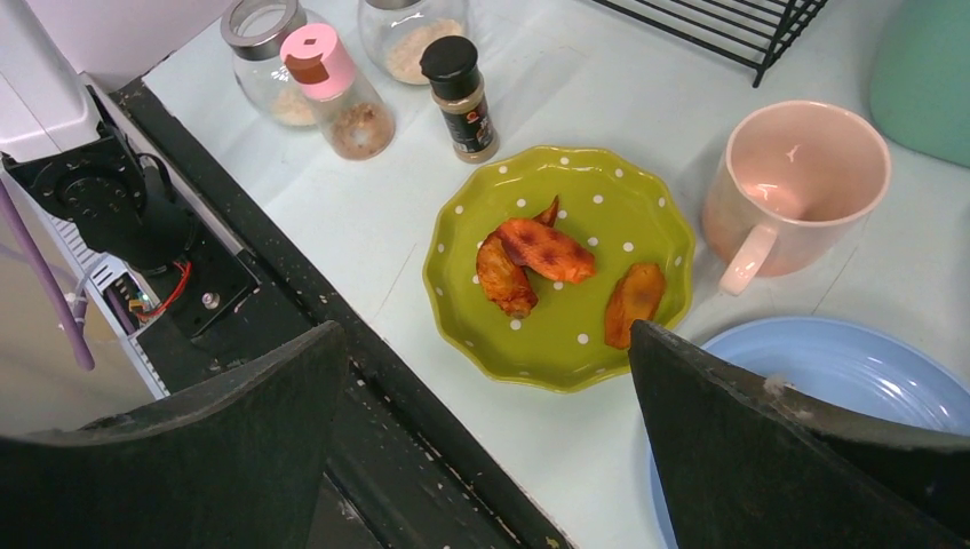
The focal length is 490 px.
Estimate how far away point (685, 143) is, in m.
0.401
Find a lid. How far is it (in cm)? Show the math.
Pixel: (450, 60)
Endpoints: (443, 38), (459, 99)
Span in pixels = √((459 - 443)² + (99 - 38)²) = 63 px
Real span ≈ 4.3 cm
Depth = focal length · real span / span in pixels = 490 · 4.3 / 63 = 33.4 cm
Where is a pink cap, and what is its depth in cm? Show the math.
Pixel: (318, 62)
Endpoints: (293, 76), (343, 46)
Span in pixels = √((343 - 293)² + (76 - 46)²) = 58 px
Real span ≈ 4.4 cm
Depth = focal length · real span / span in pixels = 490 · 4.4 / 58 = 37.2 cm
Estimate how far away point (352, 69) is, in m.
0.391
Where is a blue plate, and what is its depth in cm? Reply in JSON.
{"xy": [843, 363], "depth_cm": 30.7}
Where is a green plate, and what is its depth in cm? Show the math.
Pixel: (547, 351)
Endpoints: (427, 258), (690, 279)
Span in pixels = √((690 - 427)² + (279 - 258)²) = 264 px
Real span ≈ 18.9 cm
Depth = focal length · real span / span in pixels = 490 · 18.9 / 264 = 35.1 cm
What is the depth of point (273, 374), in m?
0.101
